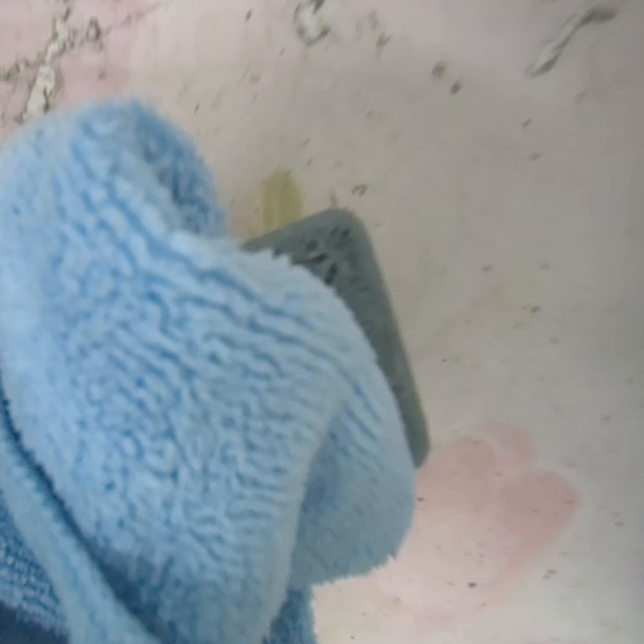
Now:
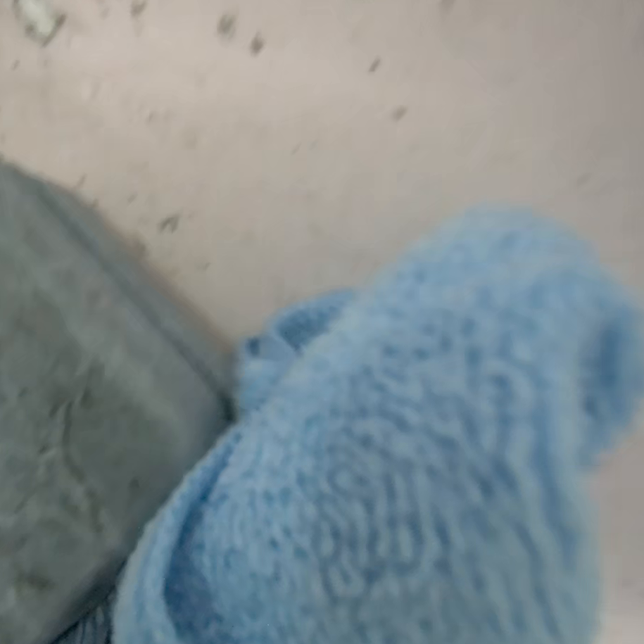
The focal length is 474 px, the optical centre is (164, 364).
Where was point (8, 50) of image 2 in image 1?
[279, 40]
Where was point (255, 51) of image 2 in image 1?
[453, 91]
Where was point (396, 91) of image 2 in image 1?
[536, 142]
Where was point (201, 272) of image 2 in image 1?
[373, 228]
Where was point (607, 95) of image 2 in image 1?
out of view
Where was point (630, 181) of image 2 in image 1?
out of view
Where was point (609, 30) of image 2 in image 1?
out of view
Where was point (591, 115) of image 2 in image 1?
out of view
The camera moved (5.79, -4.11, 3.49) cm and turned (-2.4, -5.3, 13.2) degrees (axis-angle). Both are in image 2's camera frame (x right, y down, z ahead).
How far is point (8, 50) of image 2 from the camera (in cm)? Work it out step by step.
Same point in image 1: (279, 40)
Lens distortion: small, but non-square pixels can throw off triangulation
Estimated depth ≈ 9.9 cm
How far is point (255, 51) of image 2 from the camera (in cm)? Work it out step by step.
Same point in image 1: (453, 91)
Lens distortion: small, but non-square pixels can throw off triangulation
Estimated depth ≈ 8.9 cm
